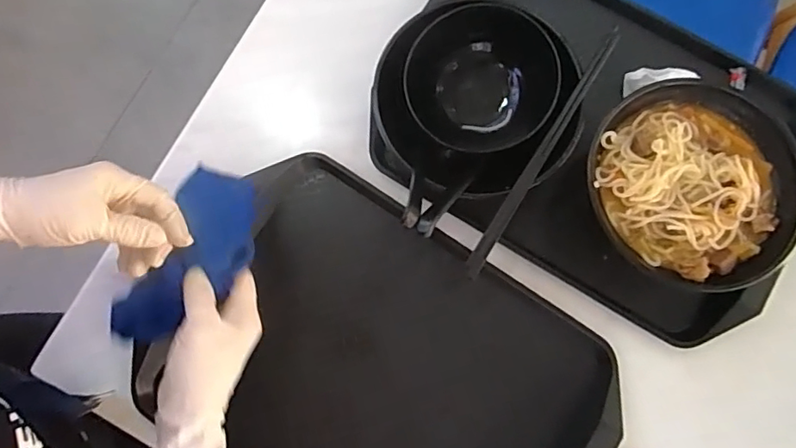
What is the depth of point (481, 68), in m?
0.481
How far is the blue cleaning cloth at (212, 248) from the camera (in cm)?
44.5
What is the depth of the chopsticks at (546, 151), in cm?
47.9
